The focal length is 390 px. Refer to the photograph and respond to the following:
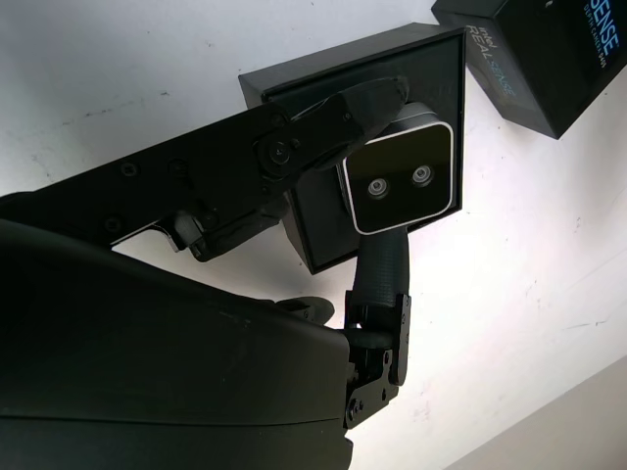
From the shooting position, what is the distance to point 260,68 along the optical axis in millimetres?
161

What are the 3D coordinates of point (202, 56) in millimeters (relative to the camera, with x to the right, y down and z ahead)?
(-47, -71, 150)

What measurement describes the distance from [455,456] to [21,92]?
0.64 metres

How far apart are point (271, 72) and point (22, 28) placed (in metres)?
0.08

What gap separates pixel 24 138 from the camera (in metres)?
0.14

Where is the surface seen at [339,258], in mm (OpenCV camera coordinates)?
(9, 11, 186)

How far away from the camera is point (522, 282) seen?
34.9 centimetres

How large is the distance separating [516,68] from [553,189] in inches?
6.11

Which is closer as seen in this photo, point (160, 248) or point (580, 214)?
point (160, 248)

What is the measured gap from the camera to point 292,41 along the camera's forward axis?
160 mm

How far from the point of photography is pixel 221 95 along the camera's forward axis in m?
0.16

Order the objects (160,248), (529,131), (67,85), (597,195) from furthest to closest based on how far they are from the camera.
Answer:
(597,195) > (529,131) > (160,248) > (67,85)

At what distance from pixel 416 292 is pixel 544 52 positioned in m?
0.18

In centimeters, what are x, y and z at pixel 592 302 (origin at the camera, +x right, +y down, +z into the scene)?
(31.2, 7.6, 44.0)

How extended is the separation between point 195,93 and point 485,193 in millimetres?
196

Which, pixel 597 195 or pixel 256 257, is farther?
pixel 597 195

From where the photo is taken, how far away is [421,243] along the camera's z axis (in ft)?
0.86

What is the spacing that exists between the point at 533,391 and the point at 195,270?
1.738 feet

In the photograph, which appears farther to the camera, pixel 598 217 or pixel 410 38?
pixel 598 217

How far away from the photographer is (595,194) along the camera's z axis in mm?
317

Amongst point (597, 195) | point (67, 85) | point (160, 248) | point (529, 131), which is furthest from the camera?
point (597, 195)

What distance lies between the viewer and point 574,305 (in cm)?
42.7

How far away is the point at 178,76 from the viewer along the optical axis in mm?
151
